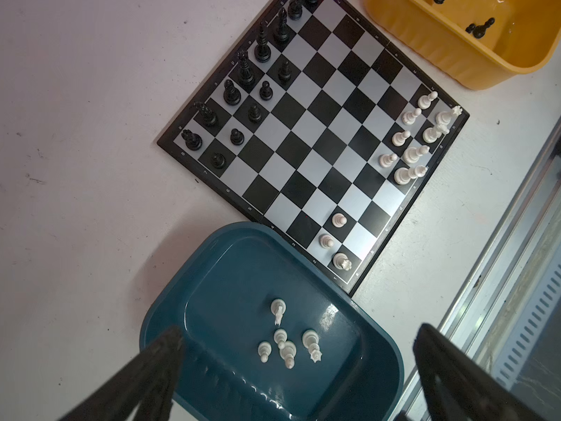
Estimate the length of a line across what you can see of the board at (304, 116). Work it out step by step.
Physical size ≈ 28.3 cm
Edge pixels: (228, 54), (411, 203)
Apparent size = √((411 − 228)² + (203 − 54)²) = 236 px
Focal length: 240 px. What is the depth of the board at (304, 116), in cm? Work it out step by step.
Depth = focal length × physical size ÷ apparent size = 240 × 28.3 ÷ 236 = 28.8 cm
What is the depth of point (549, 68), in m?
0.354
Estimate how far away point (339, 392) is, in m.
0.289
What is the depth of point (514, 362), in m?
0.322
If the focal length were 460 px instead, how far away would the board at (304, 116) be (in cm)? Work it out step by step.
Depth = focal length × physical size ÷ apparent size = 460 × 28.3 ÷ 236 = 55.2 cm
